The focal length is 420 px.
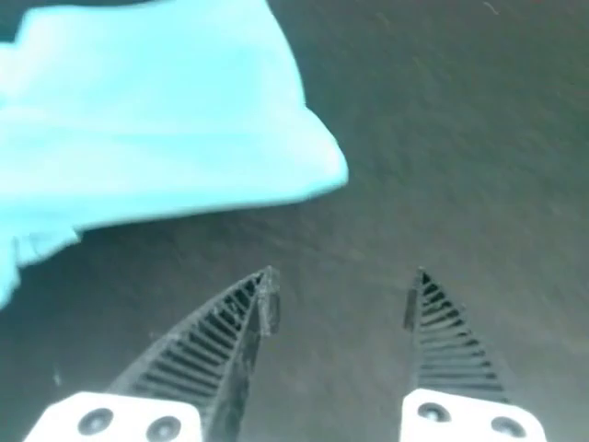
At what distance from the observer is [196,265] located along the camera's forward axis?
215mm

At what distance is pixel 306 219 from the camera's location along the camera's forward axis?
218mm

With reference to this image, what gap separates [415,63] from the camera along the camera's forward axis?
0.735ft

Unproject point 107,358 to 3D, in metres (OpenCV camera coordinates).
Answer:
(-0.092, 0.073, 0.213)

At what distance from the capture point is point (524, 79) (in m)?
0.224

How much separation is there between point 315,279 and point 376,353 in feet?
0.160

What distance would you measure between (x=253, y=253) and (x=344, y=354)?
6.9 cm

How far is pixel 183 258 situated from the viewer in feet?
0.707

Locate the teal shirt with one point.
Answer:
[157, 121]

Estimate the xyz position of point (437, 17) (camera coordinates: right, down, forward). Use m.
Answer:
(0.080, -0.106, 0.226)

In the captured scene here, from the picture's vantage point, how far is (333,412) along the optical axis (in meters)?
0.214

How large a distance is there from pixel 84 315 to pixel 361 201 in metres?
0.153

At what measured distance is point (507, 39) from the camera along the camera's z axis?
8.90 inches

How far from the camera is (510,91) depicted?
22.4cm

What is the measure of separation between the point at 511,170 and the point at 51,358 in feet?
0.841
